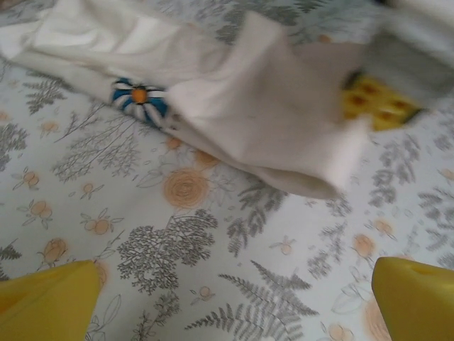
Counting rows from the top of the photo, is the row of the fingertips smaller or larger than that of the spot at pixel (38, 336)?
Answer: The row number is smaller for the fingertips.
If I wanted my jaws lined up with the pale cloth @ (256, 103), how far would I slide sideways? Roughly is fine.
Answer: Roughly 0.02 metres right.
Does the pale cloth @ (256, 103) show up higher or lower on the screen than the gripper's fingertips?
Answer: The pale cloth @ (256, 103) is higher in the shot.
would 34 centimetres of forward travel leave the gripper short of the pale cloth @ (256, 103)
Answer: No.
